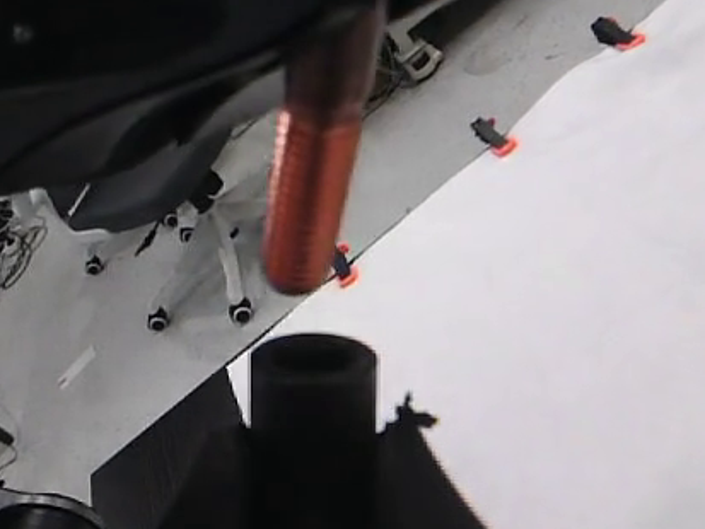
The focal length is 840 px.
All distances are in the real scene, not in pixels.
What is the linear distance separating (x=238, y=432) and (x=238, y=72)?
0.160ft

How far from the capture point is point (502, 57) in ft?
8.004

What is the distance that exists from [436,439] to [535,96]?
180.4cm

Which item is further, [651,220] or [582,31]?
[582,31]

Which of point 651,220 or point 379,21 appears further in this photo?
point 651,220

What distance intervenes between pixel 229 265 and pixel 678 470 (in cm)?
195.4

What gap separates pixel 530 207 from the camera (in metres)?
0.631

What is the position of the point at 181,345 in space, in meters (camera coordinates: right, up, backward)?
(-0.460, -0.219, -2.242)

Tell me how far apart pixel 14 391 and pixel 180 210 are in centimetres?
77.9

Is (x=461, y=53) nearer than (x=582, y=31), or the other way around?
(x=582, y=31)

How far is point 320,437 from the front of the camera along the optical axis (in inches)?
4.13

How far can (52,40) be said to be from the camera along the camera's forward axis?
99 mm

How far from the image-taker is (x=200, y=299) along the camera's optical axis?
7.707 ft

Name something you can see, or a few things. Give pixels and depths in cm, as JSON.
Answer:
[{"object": "black sleeve", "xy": [311, 453], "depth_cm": 10.5}]

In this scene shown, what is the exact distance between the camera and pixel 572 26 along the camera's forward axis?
232.0cm

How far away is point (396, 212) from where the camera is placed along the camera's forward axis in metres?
2.219

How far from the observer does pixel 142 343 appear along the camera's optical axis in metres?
2.374

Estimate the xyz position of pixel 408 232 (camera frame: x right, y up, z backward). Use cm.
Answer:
(4.7, 2.6, -70.0)
